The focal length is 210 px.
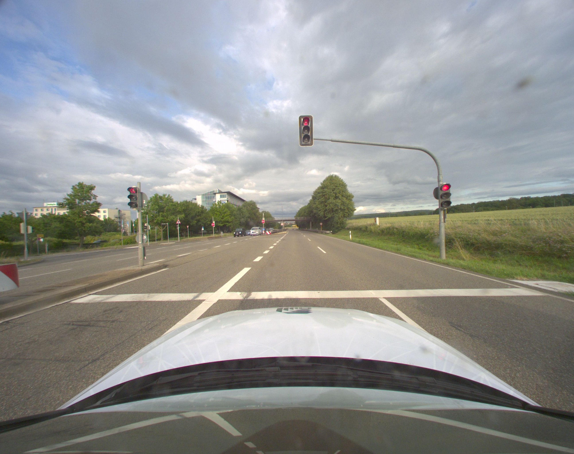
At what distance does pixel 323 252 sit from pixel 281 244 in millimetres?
6948

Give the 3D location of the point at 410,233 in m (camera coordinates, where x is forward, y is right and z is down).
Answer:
(19.08, 10.63, 0.66)

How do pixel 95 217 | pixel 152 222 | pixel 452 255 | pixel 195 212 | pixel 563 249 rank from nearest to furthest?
pixel 563 249
pixel 452 255
pixel 95 217
pixel 152 222
pixel 195 212

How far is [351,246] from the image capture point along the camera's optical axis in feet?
54.4

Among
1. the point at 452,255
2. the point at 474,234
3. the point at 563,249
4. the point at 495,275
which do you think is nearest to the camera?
the point at 495,275

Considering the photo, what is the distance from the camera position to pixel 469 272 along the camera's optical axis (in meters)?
6.81

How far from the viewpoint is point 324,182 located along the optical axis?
49817 mm

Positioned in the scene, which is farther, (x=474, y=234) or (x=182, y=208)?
(x=182, y=208)

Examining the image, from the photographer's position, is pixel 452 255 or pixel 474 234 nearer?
pixel 452 255

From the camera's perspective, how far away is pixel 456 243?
42.2 feet

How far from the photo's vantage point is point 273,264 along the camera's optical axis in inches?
348

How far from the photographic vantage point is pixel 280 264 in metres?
8.91

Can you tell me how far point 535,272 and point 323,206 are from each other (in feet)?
135

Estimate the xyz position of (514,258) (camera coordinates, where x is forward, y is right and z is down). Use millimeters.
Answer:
(9270, 9669, 1381)

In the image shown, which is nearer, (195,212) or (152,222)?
(152,222)

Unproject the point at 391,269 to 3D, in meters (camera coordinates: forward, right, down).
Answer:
(7.45, 3.49, 1.51)

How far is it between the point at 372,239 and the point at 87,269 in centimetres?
2441

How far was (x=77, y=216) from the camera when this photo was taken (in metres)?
41.3

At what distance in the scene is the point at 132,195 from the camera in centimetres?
813

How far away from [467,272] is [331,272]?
4.30 m

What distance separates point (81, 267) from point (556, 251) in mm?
20657

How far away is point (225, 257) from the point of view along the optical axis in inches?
453

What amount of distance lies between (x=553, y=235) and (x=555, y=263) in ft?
5.40
